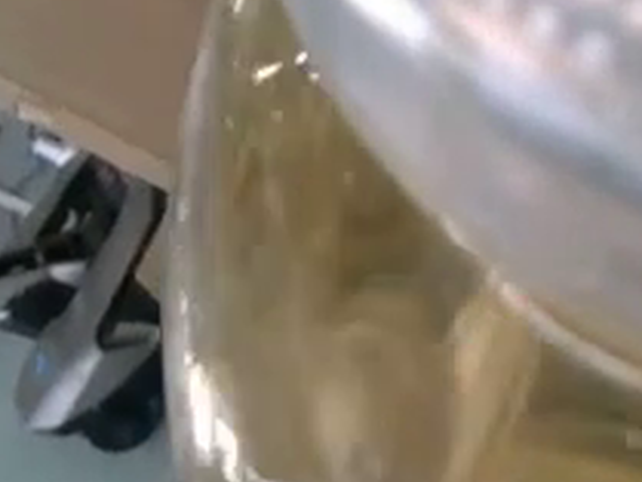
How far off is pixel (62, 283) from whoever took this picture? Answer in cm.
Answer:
205.5 cm.
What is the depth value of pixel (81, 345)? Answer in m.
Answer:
1.914 m.
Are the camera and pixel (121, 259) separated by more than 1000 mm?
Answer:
Yes.
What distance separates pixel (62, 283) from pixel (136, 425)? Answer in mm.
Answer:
306 mm.
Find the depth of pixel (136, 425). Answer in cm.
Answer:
199.7 cm.
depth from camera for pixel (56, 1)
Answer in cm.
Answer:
74.0 cm.
